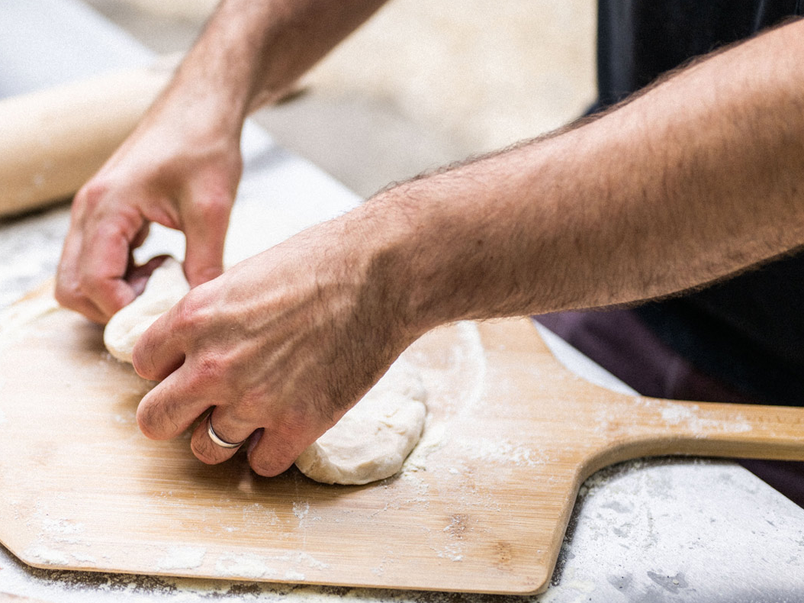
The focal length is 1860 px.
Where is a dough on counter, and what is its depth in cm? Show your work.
Pixel: (339, 444)
Edge pixels: (126, 307), (413, 450)
Apparent size = √((413 − 126)² + (450 − 307)²) = 321 px
Real size ≈ 16.2 cm
Distance = focal length × real size ÷ apparent size = 1860 × 16.2 ÷ 321 = 93.9 cm
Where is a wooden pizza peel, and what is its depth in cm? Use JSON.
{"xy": [307, 531], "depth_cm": 89.8}
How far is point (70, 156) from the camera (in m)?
1.15
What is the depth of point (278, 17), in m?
1.13
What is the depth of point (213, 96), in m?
1.09
